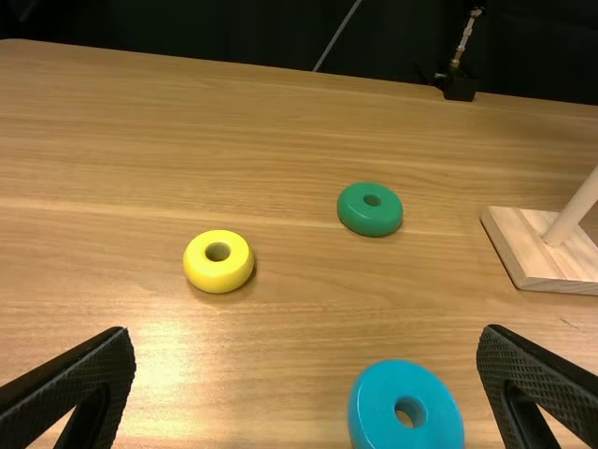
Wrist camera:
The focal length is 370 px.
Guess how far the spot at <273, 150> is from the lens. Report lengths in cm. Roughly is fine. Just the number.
39
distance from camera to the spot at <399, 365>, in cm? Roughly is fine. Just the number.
21
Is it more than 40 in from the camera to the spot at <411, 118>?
nope
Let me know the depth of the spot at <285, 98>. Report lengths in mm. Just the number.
491
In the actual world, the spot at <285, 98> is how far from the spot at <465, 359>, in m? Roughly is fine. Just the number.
0.38
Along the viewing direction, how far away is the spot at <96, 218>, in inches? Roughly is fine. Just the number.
11
